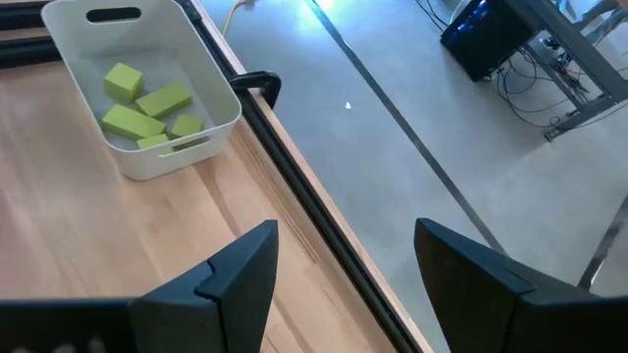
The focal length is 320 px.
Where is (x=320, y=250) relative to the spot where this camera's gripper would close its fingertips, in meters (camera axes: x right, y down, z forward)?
(-0.010, 0.075, 0.302)

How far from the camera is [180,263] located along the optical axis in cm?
33.9

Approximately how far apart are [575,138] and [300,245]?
10.200 feet

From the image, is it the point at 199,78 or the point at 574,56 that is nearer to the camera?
the point at 199,78

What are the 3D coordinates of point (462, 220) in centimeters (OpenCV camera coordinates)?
(77.7, 23.2, 173.3)

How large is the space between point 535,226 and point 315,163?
57.59 inches

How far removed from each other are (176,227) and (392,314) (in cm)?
27.9

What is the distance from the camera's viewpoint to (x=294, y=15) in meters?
1.967

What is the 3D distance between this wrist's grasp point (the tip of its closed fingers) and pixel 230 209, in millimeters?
304

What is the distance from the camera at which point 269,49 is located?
1747 millimetres

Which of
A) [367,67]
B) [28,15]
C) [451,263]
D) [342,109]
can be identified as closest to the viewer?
[451,263]

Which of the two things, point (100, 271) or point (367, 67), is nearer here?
point (100, 271)

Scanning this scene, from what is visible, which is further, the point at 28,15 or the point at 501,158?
the point at 501,158

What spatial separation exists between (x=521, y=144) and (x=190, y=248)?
2.526m

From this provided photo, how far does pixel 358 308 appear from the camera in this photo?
39.6 centimetres

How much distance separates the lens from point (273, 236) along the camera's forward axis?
9.5cm

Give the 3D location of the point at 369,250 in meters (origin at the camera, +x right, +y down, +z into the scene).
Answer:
(0.221, 0.328, 1.436)

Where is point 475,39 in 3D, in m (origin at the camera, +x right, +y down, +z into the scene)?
(1.096, -0.976, 2.234)

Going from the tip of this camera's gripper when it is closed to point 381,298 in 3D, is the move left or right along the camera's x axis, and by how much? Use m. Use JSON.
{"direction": "right", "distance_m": 0.066}

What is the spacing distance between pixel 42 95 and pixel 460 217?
5.855 feet

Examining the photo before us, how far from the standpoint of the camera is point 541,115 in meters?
2.466

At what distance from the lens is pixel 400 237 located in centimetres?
152.9

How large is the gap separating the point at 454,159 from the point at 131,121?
1873 millimetres

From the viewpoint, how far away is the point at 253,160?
430mm

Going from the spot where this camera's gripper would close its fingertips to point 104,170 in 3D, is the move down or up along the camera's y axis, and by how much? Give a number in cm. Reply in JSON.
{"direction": "up", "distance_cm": 2.7}

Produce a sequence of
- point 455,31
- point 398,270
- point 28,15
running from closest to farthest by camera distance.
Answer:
point 28,15
point 398,270
point 455,31

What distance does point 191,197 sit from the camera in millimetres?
375
